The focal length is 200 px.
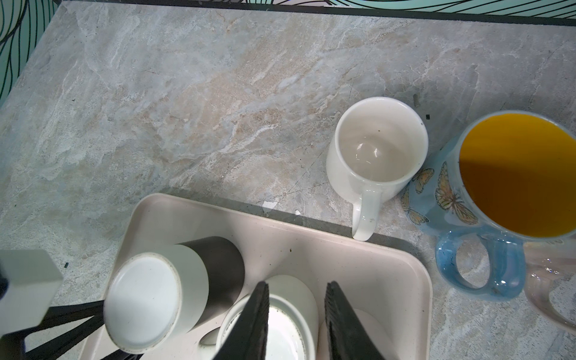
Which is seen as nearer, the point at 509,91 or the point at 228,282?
the point at 228,282

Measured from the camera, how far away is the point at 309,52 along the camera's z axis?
0.322m

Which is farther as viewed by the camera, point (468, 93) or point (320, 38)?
point (320, 38)

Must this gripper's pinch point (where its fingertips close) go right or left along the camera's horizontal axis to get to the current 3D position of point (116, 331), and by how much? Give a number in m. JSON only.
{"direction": "left", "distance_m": 0.137}

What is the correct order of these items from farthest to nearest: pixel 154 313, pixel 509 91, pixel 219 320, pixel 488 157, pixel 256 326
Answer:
pixel 509 91 → pixel 219 320 → pixel 488 157 → pixel 154 313 → pixel 256 326

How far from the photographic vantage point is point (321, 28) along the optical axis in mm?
330

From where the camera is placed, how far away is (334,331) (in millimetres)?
76

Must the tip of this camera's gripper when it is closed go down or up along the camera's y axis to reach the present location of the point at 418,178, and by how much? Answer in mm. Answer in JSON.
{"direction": "up", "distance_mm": 49}

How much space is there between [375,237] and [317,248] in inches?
2.80

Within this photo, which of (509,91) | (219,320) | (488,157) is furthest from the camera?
(509,91)

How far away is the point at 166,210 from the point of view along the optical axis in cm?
28.4

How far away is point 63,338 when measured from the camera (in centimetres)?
17.3

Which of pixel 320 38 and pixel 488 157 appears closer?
pixel 488 157

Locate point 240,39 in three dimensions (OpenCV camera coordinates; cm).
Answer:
(-9.6, -22.0, 34.7)

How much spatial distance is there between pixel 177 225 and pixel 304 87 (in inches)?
10.20

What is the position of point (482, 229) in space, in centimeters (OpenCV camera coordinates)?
(13.0, 3.4, 14.2)

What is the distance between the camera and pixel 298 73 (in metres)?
0.315

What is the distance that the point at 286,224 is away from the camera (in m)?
0.249

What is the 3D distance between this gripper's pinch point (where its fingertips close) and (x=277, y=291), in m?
0.100

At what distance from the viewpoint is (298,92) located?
0.307 m

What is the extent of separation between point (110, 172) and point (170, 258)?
9.61 inches

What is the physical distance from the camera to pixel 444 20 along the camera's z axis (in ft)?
1.000

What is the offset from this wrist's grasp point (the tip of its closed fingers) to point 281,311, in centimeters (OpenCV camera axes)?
(-1.1, 5.1, 6.9)

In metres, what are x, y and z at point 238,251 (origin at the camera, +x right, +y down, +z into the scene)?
(-0.073, 0.089, 0.258)

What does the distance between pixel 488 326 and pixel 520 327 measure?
0.030 meters

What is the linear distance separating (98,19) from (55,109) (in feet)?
0.622

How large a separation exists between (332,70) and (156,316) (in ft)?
1.108
